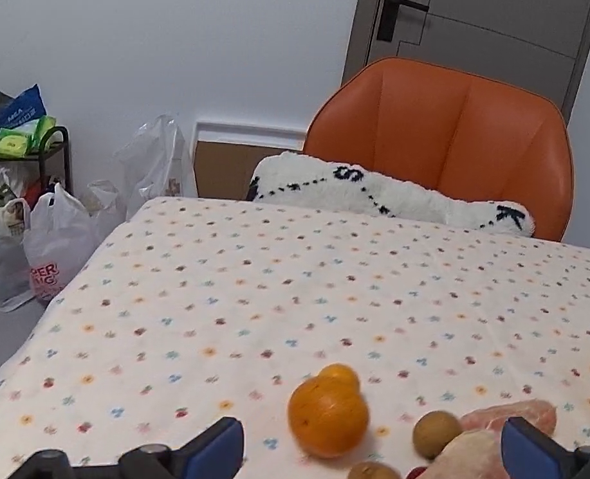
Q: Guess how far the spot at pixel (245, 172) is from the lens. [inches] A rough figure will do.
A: 67 inches
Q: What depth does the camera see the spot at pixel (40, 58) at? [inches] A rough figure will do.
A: 61 inches
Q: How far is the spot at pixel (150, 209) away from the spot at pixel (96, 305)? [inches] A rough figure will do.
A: 7 inches
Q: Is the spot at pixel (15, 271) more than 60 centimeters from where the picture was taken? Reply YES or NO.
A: YES
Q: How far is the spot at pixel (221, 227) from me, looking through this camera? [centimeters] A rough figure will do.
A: 46 centimeters
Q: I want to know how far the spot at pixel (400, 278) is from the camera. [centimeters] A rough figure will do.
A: 41 centimeters
